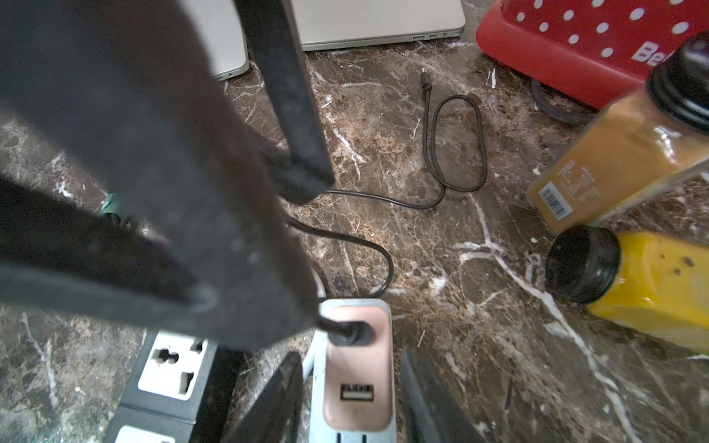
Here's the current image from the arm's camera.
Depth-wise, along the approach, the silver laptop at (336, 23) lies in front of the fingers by 28.1 centimeters.
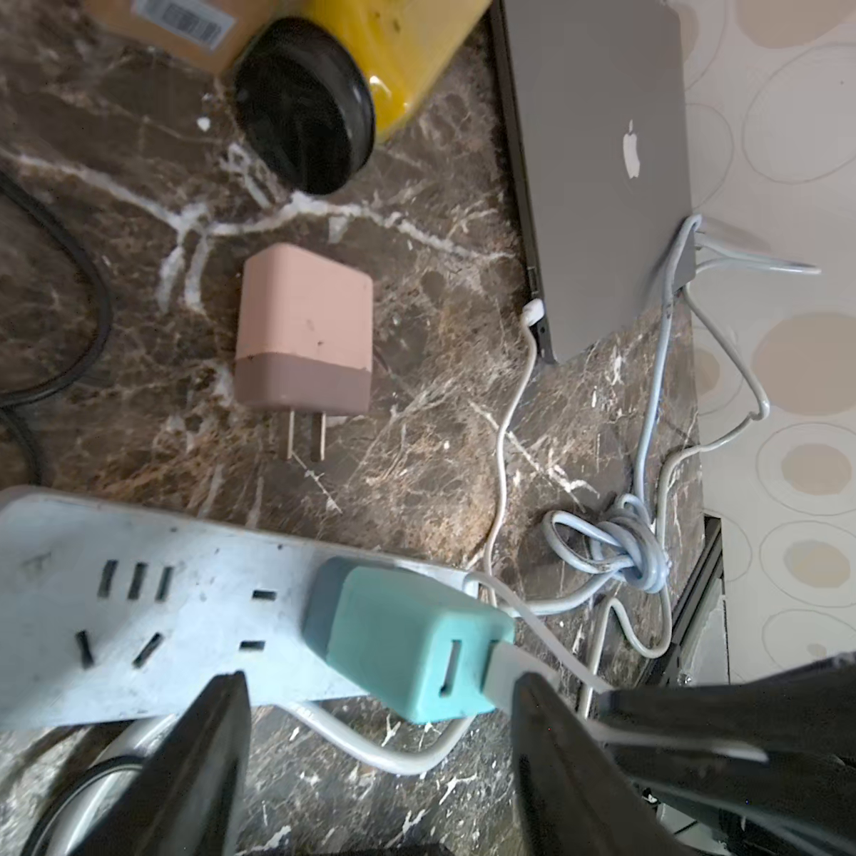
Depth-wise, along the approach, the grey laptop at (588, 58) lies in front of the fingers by 30.9 centimeters.
